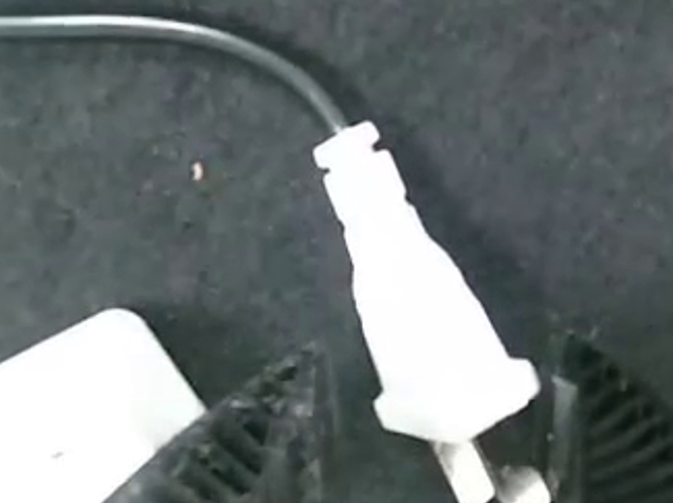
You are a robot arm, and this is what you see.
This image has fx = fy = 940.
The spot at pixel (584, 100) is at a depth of 4.5in.
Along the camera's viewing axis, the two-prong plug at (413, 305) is 4.4in out.
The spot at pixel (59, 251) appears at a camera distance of 4.9in.
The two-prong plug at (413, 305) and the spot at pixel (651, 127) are 1.5in apart.
